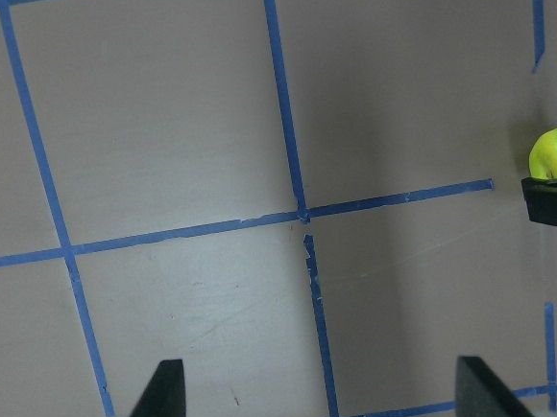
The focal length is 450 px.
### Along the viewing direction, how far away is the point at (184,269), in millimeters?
452 mm

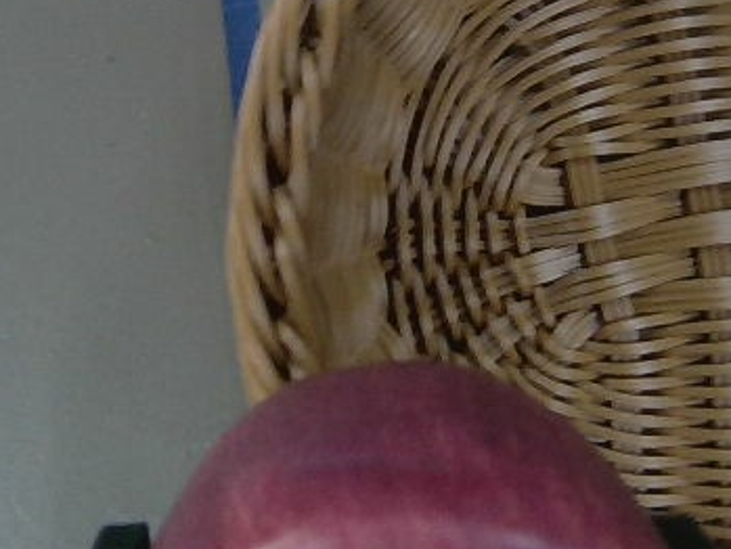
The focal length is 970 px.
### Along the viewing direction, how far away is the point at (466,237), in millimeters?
248 mm

